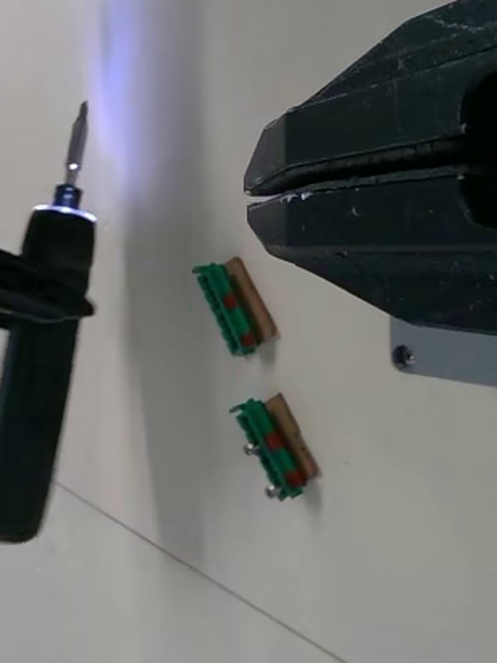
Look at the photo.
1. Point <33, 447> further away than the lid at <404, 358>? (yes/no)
Yes.
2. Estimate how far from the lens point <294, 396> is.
285 mm.
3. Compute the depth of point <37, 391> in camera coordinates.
276 mm.
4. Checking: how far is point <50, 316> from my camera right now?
264 mm.
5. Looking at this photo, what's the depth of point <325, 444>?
278 mm.
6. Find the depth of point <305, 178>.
71 mm.
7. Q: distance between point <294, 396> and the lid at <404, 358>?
101 mm.
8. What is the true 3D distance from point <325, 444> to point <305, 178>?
219 mm.
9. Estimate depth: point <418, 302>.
63 mm.
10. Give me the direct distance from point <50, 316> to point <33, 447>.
60 mm.
